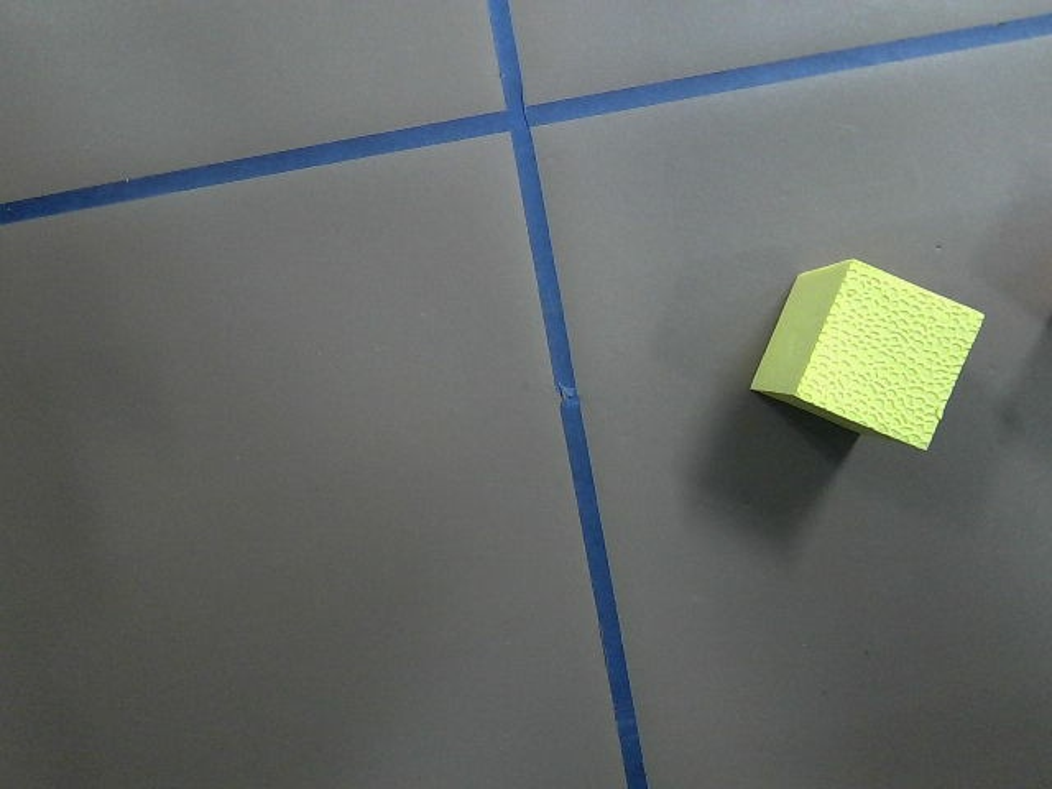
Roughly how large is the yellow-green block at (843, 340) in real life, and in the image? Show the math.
Real size: about 8.0 cm
Endpoints: (781, 314), (952, 386)
Apparent size = sqrt((952 - 781)^2 + (386 - 314)^2) = 186 px
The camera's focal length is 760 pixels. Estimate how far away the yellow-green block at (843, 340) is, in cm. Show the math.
Distance = focal length * real size / apparent size = 760 * 8.0 / 186 = 32.7 cm
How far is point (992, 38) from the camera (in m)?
0.36
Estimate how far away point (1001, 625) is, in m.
0.38
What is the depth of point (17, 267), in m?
0.37
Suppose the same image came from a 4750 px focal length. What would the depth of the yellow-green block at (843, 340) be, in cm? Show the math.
Distance = focal length * real size / apparent size = 4750 * 8.0 / 186 = 204.3 cm
